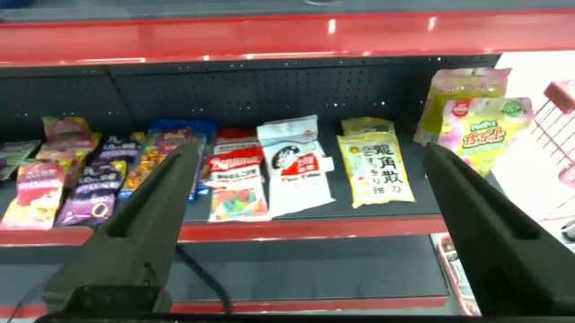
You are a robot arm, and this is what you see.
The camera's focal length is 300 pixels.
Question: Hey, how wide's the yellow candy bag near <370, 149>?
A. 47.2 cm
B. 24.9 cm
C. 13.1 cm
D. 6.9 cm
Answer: C

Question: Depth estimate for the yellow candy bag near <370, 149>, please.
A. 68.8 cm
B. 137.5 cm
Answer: A

